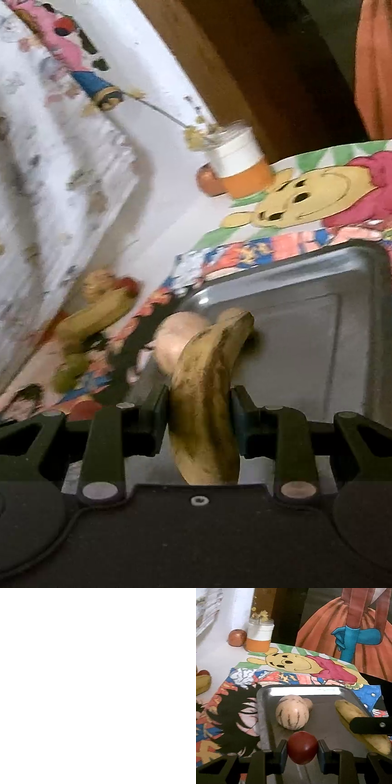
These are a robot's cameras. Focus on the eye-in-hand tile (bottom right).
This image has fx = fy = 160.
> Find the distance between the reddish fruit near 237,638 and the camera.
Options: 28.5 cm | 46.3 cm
46.3 cm
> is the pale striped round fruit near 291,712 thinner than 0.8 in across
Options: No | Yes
No
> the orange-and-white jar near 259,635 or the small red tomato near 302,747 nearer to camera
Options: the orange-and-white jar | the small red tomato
the small red tomato
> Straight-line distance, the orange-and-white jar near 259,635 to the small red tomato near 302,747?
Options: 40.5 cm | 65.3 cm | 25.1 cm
40.5 cm
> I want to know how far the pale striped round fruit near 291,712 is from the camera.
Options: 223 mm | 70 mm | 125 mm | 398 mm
223 mm
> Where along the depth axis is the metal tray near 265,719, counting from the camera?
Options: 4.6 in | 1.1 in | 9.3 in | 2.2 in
9.3 in
